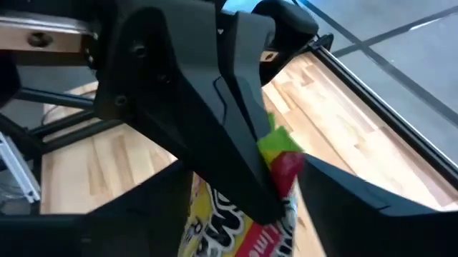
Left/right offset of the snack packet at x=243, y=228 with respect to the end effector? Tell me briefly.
I'd say 4 millimeters to the left.

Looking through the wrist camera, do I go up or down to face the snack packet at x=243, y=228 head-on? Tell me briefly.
The gripper should go down.

